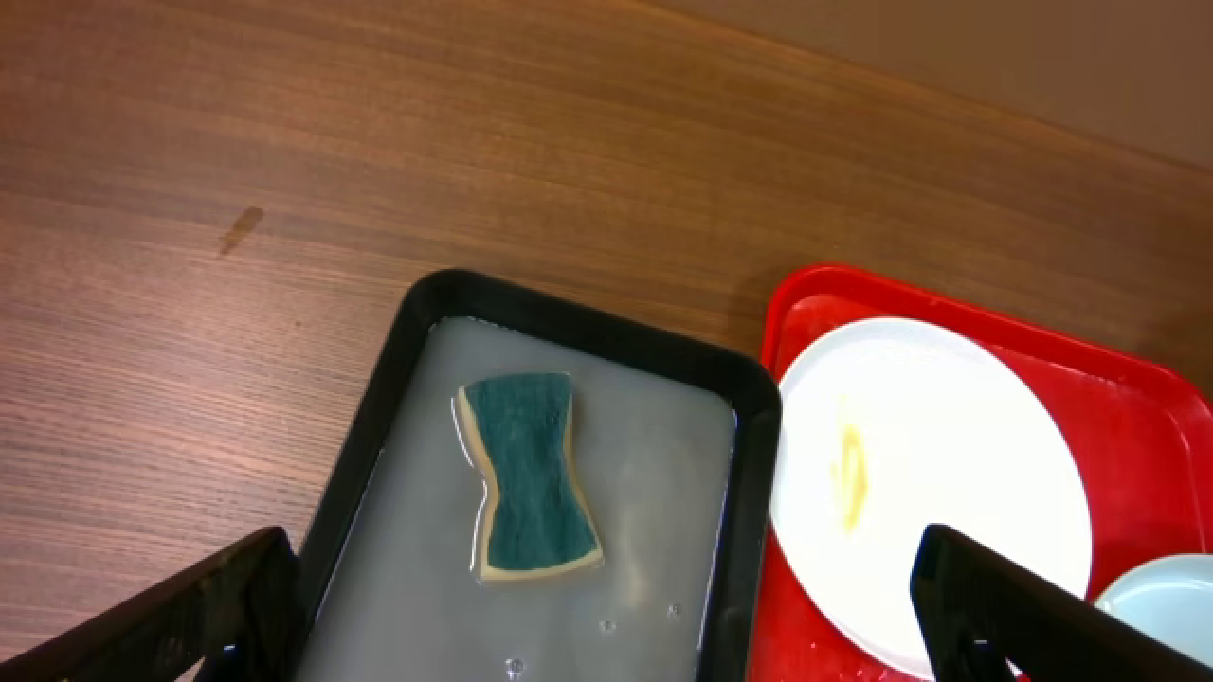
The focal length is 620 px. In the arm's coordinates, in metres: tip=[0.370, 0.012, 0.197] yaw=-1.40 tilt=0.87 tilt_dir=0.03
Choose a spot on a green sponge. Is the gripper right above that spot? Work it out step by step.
Green sponge: pixel (537, 542)
Spot straight below the gripper: (527, 588)
Error right in the picture ≈ 0.001 m
Error up in the picture ≈ 0.018 m
Picture right, in the arm's axes = (cos(yaw), sin(yaw)) = (cos(-1.40), sin(-1.40)) = (0.170, -0.985)
Picture up, in the arm's axes = (-sin(yaw), cos(yaw)) = (0.985, 0.170)
Move = error right × picture right + error up × picture up = 0.001 × (0.170, -0.985) + 0.018 × (0.985, 0.170) = (0.018, 0.002) m
Target = tip + move = (0.370, 0.012) + (0.018, 0.002) = (0.388, 0.014) m
Distance to move = √(0.018² + 0.002²) = 0.018 m
Lined up (within 0.02 m)? 0.018 < 0.02, so yes
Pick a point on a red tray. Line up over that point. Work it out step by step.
Red tray: pixel (1130, 413)
Spot straight below the gripper: (527, 588)
Error right in the picture ≈ 0.371 m
Error up in the picture ≈ 0.107 m
Picture right, in the arm's axes = (cos(yaw), sin(yaw)) = (cos(-1.40), sin(-1.40)) = (0.170, -0.985)
Picture up, in the arm's axes = (-sin(yaw), cos(yaw)) = (0.985, 0.170)
Move = error right × picture right + error up × picture up = 0.371 × (0.170, -0.985) + 0.107 × (0.985, 0.170) = (0.168, -0.347) m
Target = tip + move = (0.370, 0.012) + (0.168, -0.347) = (0.538, -0.335) m
Distance to move = √(0.168² + (-0.347)²) = 0.386 m
Lined up already (within 0.02 m)? 0.386 ≥ 0.02, so no
